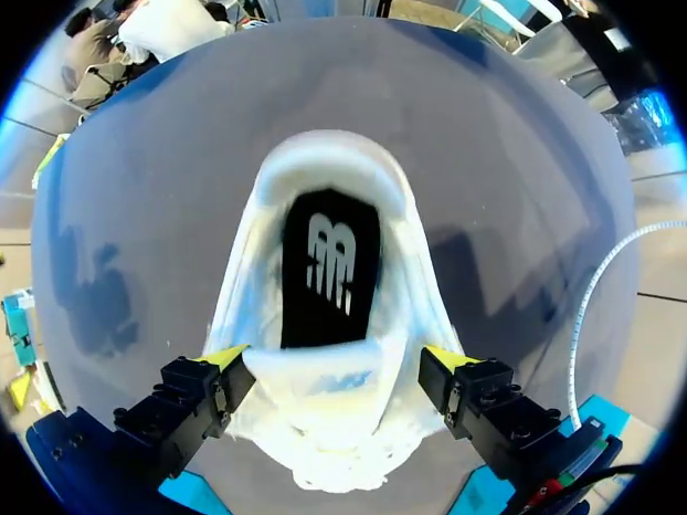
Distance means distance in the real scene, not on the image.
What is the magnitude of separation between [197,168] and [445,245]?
240mm

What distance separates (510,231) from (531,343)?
13.3cm

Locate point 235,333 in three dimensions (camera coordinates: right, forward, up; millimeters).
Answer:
(-49, 95, -35)

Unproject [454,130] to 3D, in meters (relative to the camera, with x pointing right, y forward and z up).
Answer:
(0.109, 0.186, 0.124)

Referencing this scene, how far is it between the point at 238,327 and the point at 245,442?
20.5 cm

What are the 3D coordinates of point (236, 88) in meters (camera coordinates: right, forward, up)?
(-0.111, 0.180, 0.179)

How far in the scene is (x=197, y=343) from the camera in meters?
0.182

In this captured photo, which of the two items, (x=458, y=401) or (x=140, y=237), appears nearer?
(x=458, y=401)

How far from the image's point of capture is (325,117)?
0.183 m

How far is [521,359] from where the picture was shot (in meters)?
0.190

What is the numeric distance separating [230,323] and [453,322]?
17.8 centimetres

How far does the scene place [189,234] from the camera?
0.594 feet

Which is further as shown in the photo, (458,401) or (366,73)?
(366,73)

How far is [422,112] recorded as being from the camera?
0.185 meters

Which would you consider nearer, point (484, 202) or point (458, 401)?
point (458, 401)

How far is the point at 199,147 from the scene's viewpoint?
18.0 cm

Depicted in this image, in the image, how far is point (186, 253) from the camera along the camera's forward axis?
0.181 metres

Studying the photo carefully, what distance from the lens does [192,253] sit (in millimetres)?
181

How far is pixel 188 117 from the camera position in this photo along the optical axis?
0.179m

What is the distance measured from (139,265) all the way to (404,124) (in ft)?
0.999

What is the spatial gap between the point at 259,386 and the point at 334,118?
0.685 ft
